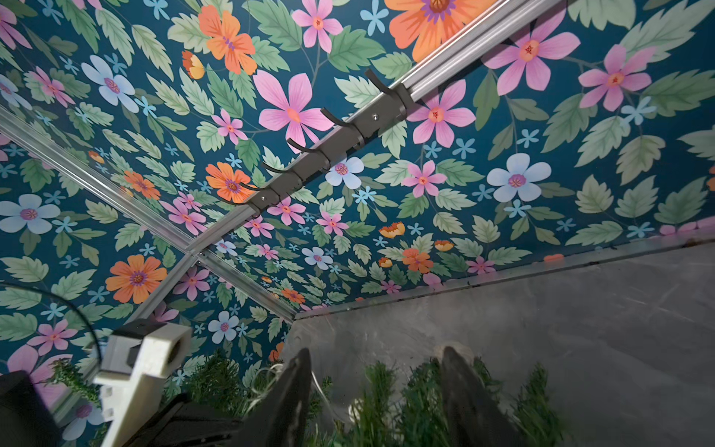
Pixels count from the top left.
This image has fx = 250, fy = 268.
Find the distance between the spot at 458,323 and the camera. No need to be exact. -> 20 in
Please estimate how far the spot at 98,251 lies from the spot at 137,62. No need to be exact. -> 19 in
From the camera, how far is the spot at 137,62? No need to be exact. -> 16 in
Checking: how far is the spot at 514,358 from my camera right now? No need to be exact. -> 16 in
